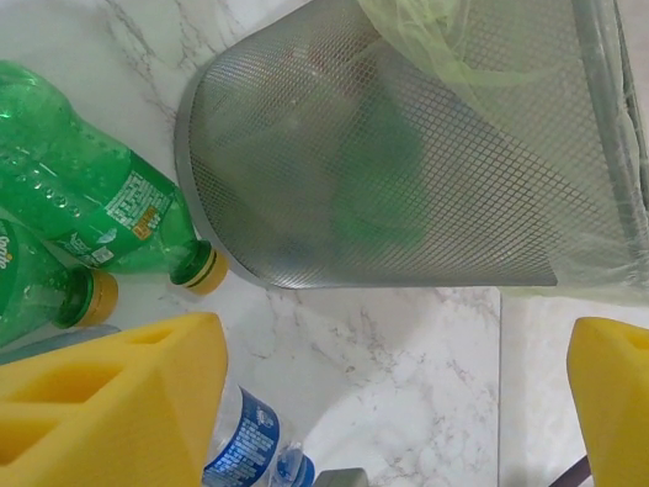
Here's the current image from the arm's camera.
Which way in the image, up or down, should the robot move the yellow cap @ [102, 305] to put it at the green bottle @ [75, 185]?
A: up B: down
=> A
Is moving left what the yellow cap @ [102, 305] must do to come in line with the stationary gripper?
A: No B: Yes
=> A
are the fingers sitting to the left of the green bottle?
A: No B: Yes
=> A
